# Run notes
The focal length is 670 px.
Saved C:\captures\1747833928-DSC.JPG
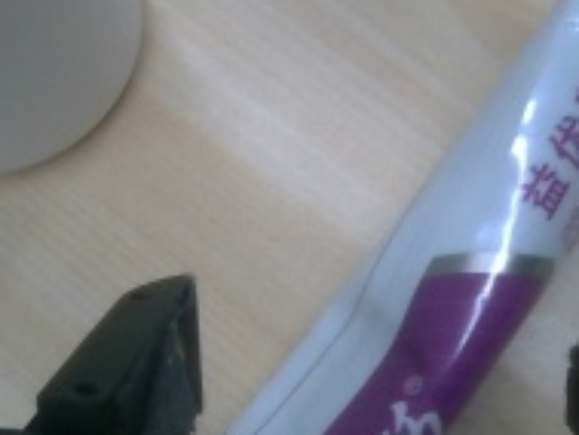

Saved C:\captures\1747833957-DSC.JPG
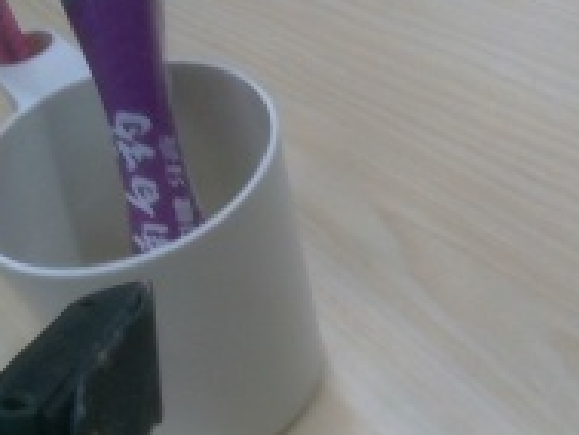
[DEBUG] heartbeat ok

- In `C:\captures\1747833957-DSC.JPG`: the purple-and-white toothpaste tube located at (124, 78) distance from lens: 15.7 centimetres.
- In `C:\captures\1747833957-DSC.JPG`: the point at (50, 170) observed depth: 19.0 centimetres.
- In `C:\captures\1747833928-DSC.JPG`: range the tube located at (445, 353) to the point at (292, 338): 3.8 centimetres.
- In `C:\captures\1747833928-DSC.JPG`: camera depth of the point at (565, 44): 12.7 centimetres.
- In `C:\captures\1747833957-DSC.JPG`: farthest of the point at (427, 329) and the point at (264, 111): The point at (427, 329).
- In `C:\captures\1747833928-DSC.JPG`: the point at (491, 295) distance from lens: 11.5 centimetres.
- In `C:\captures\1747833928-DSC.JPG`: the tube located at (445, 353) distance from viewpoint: 11.5 centimetres.
